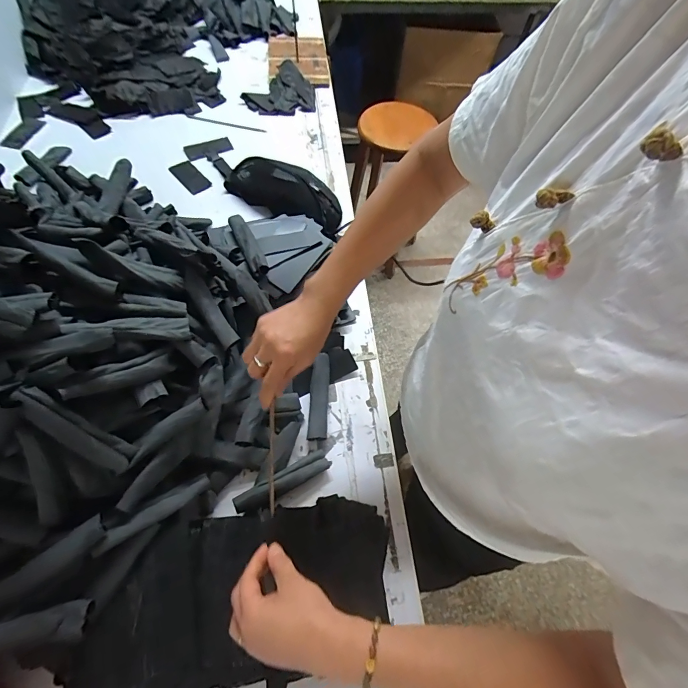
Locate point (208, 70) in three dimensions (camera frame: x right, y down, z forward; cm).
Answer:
(-39.9, -80.2, 109.0)

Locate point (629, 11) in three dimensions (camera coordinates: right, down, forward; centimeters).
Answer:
(15.6, -18.2, 20.3)

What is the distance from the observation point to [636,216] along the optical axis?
18.6 centimetres

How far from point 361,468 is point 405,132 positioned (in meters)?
1.222

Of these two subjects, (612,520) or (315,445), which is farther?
(315,445)

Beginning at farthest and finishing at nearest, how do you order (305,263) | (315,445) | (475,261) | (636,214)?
1. (305,263)
2. (315,445)
3. (475,261)
4. (636,214)

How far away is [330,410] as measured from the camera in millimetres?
652

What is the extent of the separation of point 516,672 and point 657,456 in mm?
227

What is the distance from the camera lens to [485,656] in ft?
0.969

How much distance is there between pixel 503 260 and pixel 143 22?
1450mm

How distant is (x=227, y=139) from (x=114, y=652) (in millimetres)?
1092

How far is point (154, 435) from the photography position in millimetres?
486

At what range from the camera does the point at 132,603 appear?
1.466 ft

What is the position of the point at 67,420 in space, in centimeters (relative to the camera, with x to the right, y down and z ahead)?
(-32.7, 9.0, 44.1)

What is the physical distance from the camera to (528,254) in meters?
0.240

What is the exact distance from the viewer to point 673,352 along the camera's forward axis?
0.570ft

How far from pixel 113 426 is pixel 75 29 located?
125.1 centimetres

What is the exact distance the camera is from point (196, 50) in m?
1.176

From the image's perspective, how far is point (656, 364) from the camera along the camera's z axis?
17.8 centimetres

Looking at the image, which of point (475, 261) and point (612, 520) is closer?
point (612, 520)

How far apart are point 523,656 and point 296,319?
378mm

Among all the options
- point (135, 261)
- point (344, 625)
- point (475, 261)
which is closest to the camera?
point (475, 261)
